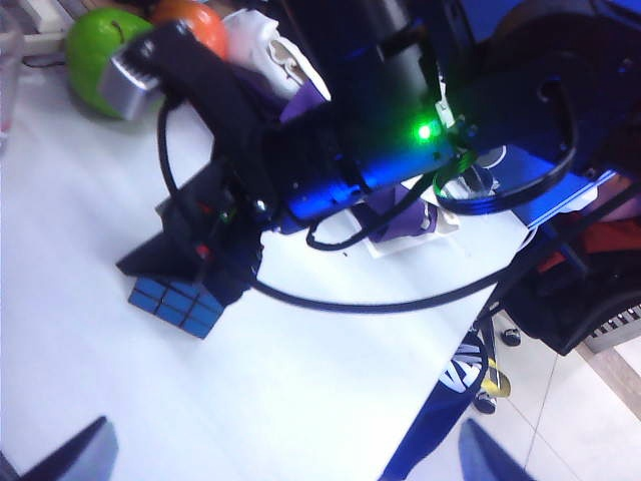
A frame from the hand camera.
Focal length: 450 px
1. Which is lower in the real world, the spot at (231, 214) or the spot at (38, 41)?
the spot at (38, 41)
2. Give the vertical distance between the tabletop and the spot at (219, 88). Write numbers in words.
one hundred fifty-four millimetres
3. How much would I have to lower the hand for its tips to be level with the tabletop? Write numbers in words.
two hundred six millimetres
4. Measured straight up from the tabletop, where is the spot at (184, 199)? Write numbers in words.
one hundred twenty-one millimetres
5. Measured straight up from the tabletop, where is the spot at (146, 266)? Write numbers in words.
fifty-three millimetres
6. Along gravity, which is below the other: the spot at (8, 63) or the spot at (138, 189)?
the spot at (138, 189)
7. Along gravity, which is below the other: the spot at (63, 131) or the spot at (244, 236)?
the spot at (63, 131)
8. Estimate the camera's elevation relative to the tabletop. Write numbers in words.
two hundred ninety-four millimetres
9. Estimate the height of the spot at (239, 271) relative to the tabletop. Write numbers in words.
one hundred fourteen millimetres
